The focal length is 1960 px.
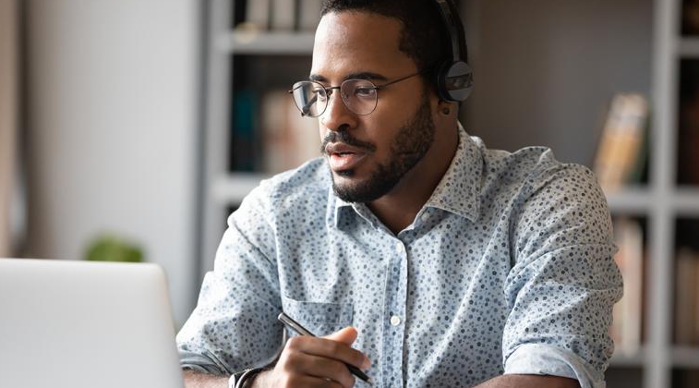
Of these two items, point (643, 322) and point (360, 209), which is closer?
point (360, 209)

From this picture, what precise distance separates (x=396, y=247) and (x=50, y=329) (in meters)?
1.12

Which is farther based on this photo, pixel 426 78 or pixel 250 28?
pixel 250 28

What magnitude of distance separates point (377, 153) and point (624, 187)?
263cm

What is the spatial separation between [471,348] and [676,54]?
2.61 metres

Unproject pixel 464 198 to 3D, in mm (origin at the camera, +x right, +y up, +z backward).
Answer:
(173, -6, -2951)

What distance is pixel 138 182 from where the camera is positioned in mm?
5982

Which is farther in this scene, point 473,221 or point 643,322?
point 643,322

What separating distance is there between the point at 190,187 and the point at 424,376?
121 inches

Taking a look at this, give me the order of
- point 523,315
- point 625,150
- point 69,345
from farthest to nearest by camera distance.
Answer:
point 625,150, point 523,315, point 69,345

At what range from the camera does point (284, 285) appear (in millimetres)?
3042

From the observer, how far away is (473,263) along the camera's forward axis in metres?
2.91

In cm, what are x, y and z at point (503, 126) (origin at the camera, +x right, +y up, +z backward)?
(46, 20, -581)

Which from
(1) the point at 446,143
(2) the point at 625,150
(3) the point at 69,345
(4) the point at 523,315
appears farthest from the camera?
(2) the point at 625,150

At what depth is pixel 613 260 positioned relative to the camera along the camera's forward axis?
276cm

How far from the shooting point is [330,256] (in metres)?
3.07

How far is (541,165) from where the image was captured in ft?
9.70

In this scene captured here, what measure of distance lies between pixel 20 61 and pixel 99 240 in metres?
0.64

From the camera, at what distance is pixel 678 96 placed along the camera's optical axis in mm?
5577

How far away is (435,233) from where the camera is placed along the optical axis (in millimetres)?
2972

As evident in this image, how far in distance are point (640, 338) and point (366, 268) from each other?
8.55 feet

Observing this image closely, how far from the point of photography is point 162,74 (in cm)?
591

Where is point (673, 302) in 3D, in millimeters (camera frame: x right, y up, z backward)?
(900, -301, -5461)
